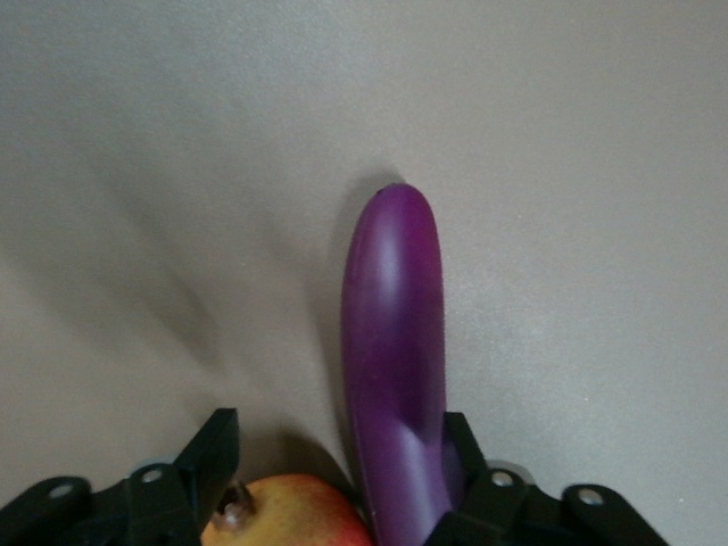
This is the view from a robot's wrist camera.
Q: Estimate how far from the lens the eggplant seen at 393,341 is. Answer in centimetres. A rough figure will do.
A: ~15 centimetres.
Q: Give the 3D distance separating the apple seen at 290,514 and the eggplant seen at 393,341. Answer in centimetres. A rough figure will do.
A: ~8 centimetres.
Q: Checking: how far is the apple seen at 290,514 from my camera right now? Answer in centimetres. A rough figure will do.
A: ~16 centimetres.
